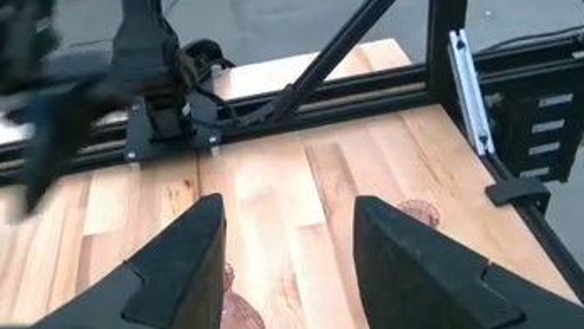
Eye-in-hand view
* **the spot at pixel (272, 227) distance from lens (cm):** 60.5
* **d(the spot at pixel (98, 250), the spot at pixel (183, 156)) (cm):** 16.9
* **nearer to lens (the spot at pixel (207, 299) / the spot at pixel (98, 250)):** spot at pixel (207, 299)
